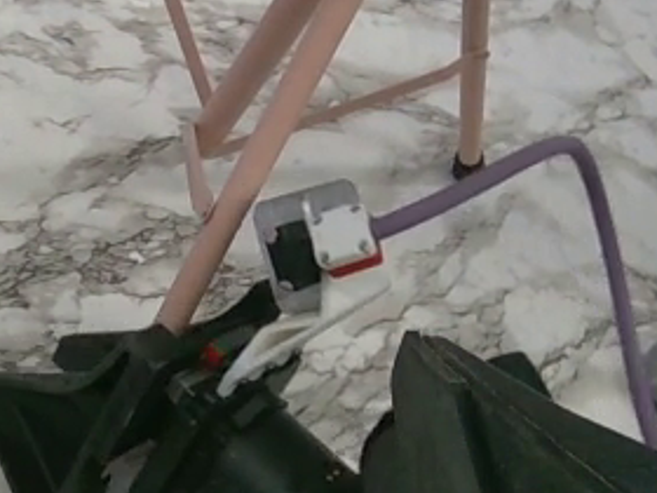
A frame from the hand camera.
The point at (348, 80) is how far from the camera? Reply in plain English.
The photo places the point at (348, 80) at a depth of 24 inches.
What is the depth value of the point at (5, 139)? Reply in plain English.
The camera is separated from the point at (5, 139) by 19 inches.
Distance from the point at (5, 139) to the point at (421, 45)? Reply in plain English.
The estimated distance from the point at (5, 139) to the point at (421, 45) is 13 inches.
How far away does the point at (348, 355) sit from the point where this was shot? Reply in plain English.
The point at (348, 355) has a depth from the camera of 20 inches.
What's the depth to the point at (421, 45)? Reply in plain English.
Along the camera's viewing axis, the point at (421, 45) is 27 inches out.
